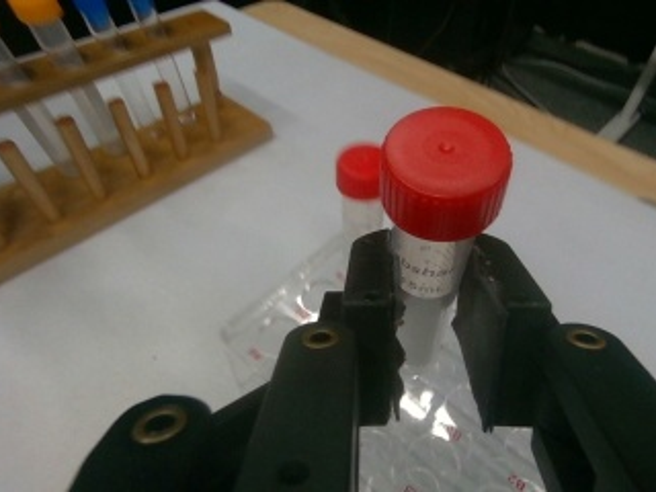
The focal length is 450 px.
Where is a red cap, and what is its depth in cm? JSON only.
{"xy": [447, 158], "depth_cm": 5.7}
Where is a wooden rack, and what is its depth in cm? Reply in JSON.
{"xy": [19, 222], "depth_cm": 27.3}
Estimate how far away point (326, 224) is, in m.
0.311
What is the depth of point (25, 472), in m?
0.196
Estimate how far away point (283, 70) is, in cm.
44.9
